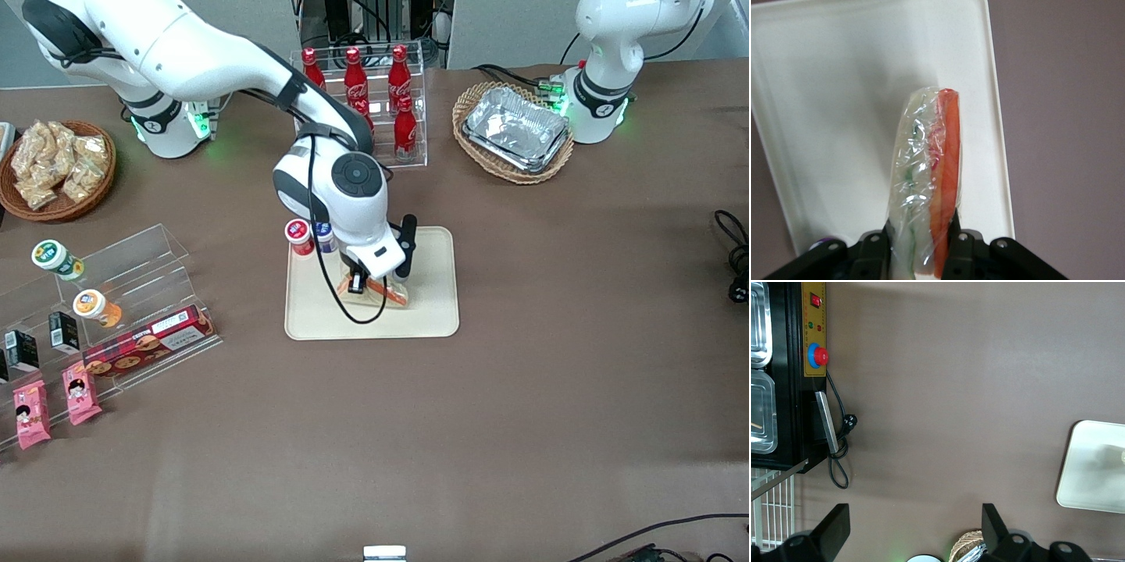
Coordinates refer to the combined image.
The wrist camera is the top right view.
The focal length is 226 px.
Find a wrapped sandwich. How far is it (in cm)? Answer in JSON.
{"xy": [930, 181], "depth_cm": 12.9}
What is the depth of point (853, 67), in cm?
24.8
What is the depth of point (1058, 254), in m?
0.302
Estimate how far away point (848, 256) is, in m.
0.097
